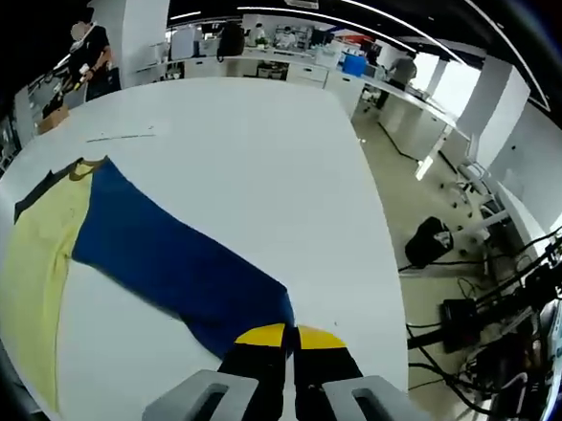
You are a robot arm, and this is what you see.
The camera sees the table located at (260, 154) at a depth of 337mm.
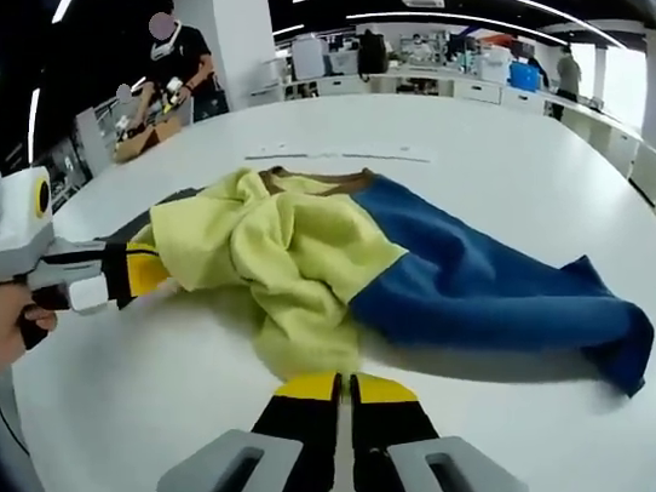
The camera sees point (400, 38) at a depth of 4068mm.
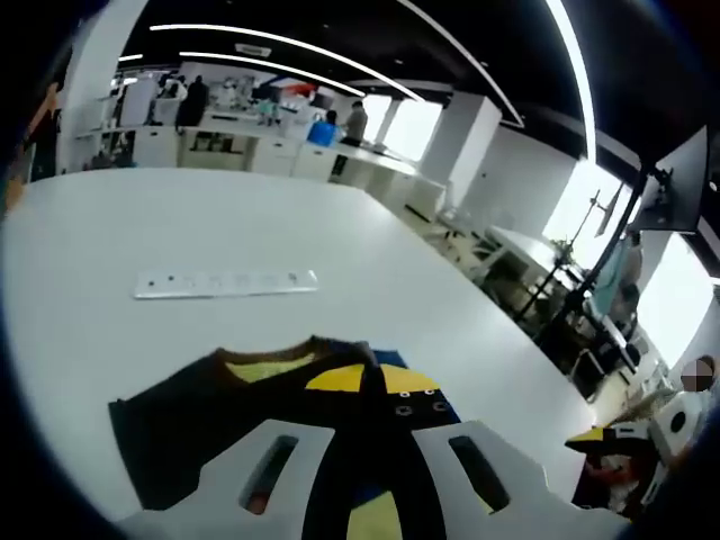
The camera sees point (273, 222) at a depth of 496mm.
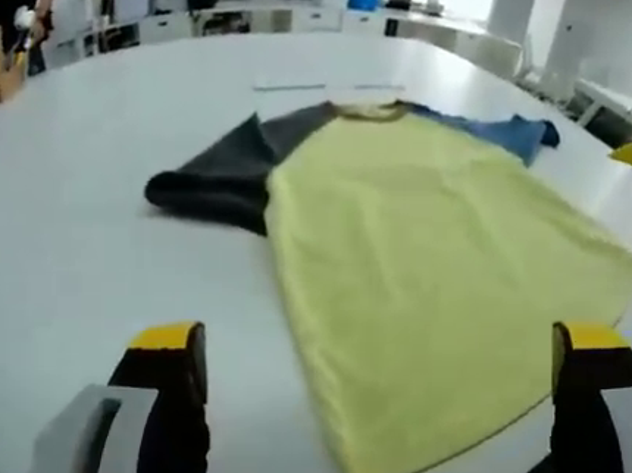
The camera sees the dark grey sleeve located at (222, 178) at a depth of 266mm.
